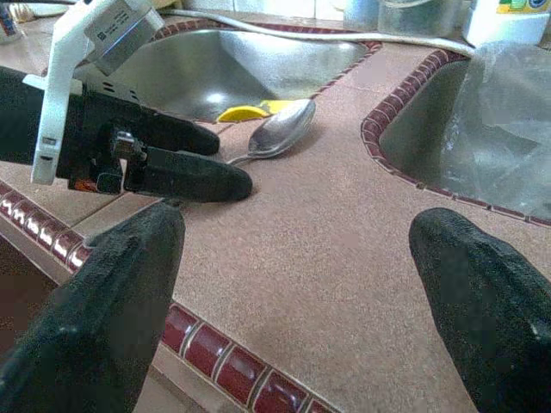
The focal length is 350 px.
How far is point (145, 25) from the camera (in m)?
0.16
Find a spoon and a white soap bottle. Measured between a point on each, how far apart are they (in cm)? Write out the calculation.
Spoon: pixel (287, 126), depth ≈ 26.0 cm
White soap bottle: pixel (494, 21), depth ≈ 40.2 cm
Offset in the image plane ≈ 29.1 cm
Depth offset = 40.2 - 26.0 = 14.2 cm
Total distance = √(offset in the image plane² + depth offset²) = √(29.1² + 14.2²) = 32.4 cm
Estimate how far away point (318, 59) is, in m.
0.56
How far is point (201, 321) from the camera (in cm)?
16.2
